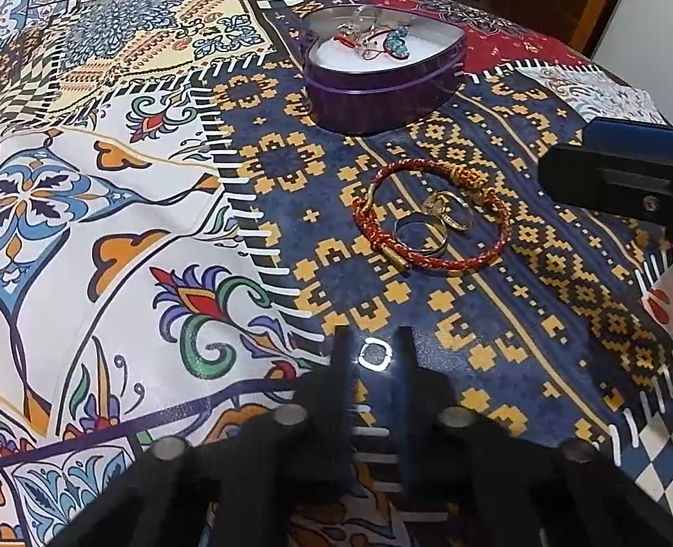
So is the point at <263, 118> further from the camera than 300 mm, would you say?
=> No
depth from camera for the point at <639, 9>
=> Estimated at 66.2 cm.
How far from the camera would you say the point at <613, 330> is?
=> It's about 12.1 cm away.
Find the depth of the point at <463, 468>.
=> Estimated at 6.9 cm.
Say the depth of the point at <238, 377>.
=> 10.3 cm, roughly.
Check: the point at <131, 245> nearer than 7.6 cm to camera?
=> No
